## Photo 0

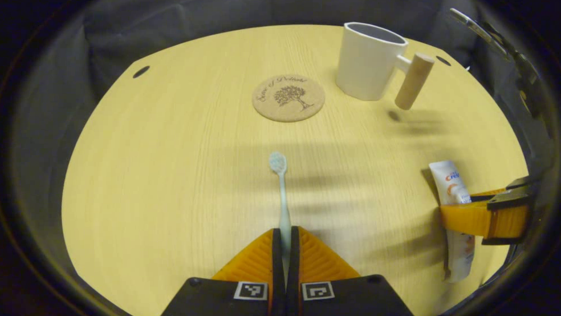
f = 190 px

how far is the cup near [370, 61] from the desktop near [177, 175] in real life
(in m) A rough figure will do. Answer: approx. 0.28 m
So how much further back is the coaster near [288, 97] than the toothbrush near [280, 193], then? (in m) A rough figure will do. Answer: approx. 0.06 m
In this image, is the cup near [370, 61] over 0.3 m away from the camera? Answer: no
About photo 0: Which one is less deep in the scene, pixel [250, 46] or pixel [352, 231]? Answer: pixel [352, 231]
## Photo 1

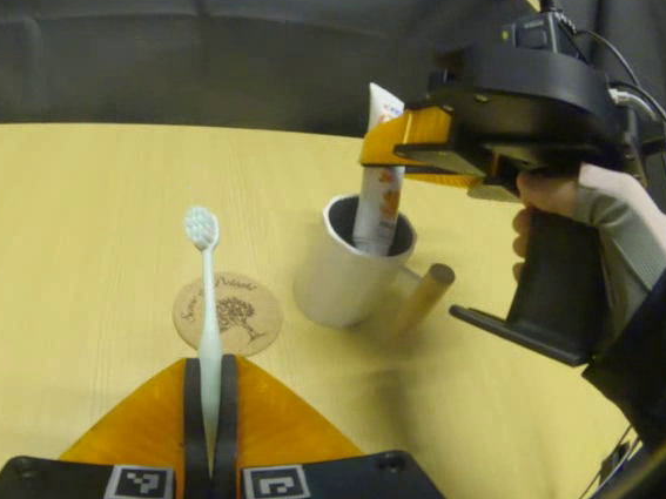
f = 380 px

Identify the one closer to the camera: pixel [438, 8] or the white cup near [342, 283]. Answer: the white cup near [342, 283]
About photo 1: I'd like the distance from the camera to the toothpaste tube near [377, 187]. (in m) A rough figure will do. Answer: approx. 0.27 m
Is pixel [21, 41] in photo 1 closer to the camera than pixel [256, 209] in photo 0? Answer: no
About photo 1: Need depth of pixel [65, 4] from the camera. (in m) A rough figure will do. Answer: approx. 0.42 m
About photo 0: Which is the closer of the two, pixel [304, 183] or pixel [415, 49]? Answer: pixel [304, 183]
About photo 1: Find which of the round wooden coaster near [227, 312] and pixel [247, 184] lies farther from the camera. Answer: pixel [247, 184]
